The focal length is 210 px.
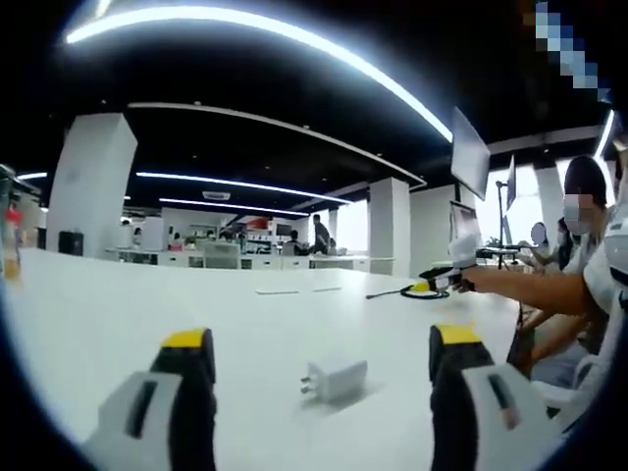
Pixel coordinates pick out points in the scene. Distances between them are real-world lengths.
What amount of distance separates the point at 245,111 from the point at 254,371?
318.5 cm

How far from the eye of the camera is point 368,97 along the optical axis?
2318 mm

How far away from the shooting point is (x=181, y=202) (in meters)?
5.290

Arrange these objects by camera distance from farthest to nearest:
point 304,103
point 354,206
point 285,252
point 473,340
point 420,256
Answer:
1. point 354,206
2. point 420,256
3. point 285,252
4. point 304,103
5. point 473,340

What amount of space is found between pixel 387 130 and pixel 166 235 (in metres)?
3.679

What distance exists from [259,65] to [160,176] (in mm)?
4019

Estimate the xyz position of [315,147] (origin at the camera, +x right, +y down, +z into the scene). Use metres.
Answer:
(-0.054, -1.677, 3.721)

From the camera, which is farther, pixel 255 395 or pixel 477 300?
pixel 477 300

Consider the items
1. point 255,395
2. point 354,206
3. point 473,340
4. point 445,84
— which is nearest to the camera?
point 473,340

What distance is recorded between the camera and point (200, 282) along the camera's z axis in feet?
2.127

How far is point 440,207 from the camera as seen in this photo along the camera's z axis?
4728 millimetres

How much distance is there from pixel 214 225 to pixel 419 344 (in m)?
6.557

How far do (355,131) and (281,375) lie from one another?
3.586 metres

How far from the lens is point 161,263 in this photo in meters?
1.832

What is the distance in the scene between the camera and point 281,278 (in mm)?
898

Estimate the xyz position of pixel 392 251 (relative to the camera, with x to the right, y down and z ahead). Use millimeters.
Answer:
(1693, 379, 4533)

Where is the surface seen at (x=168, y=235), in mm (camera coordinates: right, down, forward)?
(-1959, -2, 2182)

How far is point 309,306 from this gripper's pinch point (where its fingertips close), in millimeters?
371

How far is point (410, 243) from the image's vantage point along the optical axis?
5292 millimetres

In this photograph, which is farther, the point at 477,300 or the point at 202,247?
the point at 202,247

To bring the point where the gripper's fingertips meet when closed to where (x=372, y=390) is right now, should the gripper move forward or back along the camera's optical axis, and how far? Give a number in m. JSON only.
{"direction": "forward", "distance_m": 0.030}

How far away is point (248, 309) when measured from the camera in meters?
0.413

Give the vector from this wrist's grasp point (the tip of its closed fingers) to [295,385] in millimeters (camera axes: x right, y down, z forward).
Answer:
(-20, 99, 42)

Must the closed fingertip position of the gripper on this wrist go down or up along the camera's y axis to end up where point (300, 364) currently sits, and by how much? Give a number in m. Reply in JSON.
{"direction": "down", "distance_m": 0.102}

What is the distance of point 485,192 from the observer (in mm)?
1004

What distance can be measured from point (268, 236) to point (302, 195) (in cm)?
161.9

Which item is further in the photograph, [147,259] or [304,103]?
[304,103]
